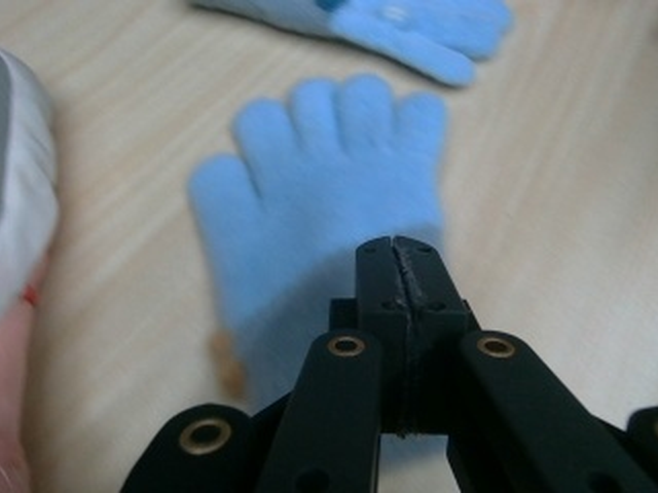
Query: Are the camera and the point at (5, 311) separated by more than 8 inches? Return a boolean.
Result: false
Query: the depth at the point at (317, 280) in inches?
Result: 4.8 inches
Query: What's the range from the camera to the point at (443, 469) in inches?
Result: 4.4 inches
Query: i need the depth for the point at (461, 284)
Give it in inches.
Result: 5.5 inches
